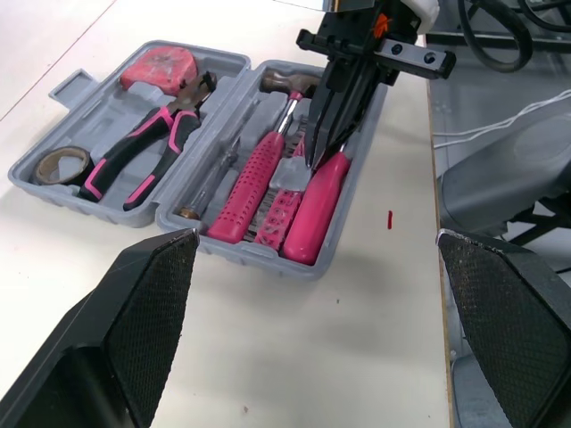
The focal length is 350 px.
the dotted pink grip physical width ... 2.2cm
the red tape measure range from camera ... 32.4cm
distance camera to the tape roll ... 27.0cm
